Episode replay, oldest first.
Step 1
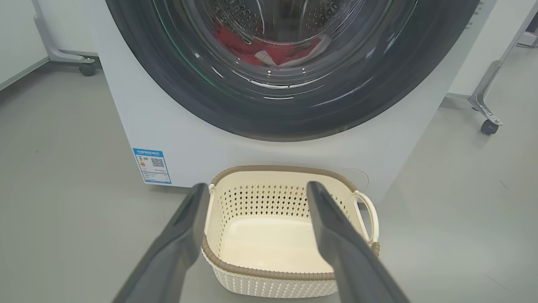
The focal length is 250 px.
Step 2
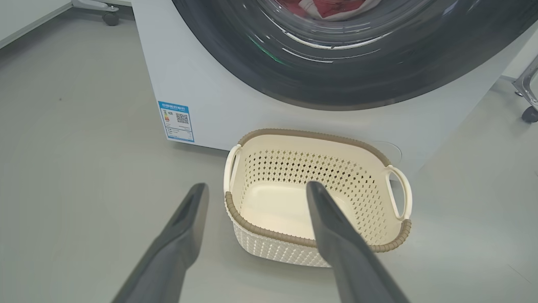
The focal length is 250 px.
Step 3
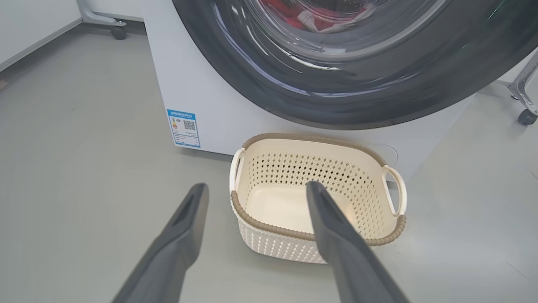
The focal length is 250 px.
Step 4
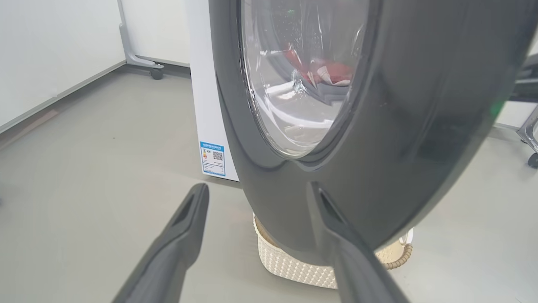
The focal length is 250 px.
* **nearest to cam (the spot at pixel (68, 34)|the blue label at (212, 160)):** blue label at (212, 160)
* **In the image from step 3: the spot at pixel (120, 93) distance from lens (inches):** 31
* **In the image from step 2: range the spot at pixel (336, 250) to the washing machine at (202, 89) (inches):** 17
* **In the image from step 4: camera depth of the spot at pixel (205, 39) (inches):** 18
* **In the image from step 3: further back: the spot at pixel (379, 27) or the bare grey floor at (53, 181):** bare grey floor at (53, 181)
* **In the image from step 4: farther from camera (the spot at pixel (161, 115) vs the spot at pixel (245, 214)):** spot at pixel (161, 115)
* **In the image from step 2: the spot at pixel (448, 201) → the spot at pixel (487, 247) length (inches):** 5
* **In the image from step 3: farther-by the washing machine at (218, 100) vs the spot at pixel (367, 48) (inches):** 4
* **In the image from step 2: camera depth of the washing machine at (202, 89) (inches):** 18
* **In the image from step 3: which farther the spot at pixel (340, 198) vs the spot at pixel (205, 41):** spot at pixel (340, 198)
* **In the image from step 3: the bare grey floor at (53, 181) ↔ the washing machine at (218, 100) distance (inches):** 17
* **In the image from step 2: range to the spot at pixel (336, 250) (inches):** 3
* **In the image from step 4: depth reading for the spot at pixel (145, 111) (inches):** 38
